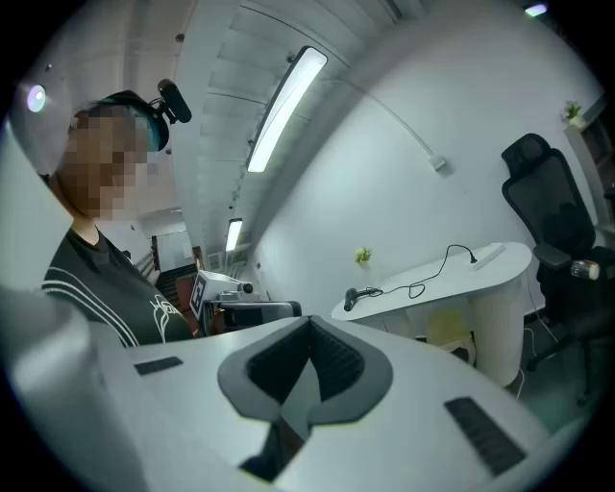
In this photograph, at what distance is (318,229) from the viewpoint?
1.746 m

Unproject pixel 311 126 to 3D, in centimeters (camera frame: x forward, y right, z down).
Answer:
(142.4, 4.1, -139.9)

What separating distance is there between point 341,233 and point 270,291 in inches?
106.25

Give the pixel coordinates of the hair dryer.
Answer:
(352, 298)

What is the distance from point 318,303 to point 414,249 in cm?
154.3

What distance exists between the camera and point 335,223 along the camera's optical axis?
152.6cm

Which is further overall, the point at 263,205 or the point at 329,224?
the point at 263,205

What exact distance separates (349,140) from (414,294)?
1.350 metres

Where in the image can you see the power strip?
(489, 254)

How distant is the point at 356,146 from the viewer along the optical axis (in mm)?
1129

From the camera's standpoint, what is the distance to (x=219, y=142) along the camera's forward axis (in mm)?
1205

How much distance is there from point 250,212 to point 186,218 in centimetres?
121.4

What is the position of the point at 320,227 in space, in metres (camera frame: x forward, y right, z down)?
(1.716, 0.146, -0.214)

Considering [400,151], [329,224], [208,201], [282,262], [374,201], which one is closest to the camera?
[400,151]

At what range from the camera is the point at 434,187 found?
0.767m

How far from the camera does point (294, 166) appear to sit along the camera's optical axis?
5.940 feet

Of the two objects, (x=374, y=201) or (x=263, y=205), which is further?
(x=263, y=205)

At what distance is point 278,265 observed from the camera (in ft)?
9.180

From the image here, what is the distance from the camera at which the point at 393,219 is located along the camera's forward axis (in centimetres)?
105.8
